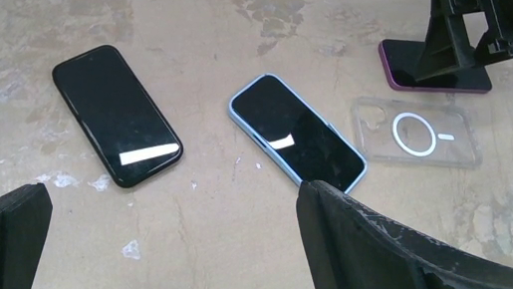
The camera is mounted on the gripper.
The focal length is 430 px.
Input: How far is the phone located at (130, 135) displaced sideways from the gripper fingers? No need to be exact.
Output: 57 millimeters to the left
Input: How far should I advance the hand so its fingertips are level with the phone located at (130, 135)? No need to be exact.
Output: Approximately 190 millimeters
